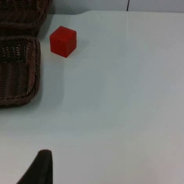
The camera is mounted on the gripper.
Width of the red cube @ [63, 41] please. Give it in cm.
7.5 centimeters
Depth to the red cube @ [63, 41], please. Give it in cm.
55.8 centimeters
